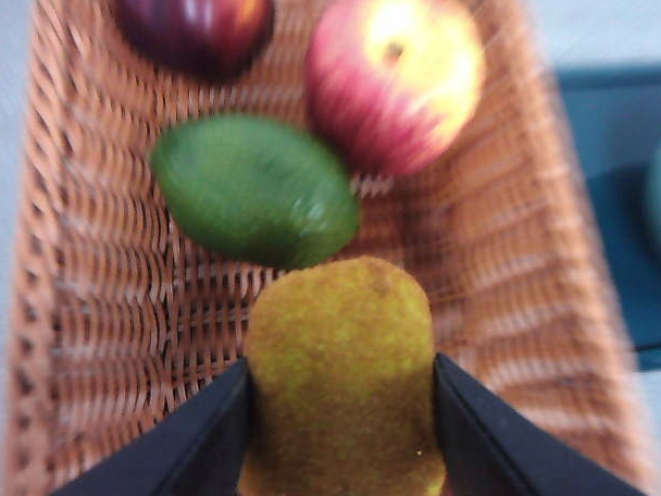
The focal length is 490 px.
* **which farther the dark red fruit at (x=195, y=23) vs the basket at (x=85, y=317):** dark red fruit
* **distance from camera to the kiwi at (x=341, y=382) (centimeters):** 10.7
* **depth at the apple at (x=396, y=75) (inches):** 7.1
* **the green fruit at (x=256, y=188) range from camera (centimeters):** 17.8
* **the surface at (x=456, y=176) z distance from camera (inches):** 9.1
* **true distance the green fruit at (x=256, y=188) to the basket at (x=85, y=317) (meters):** 0.072
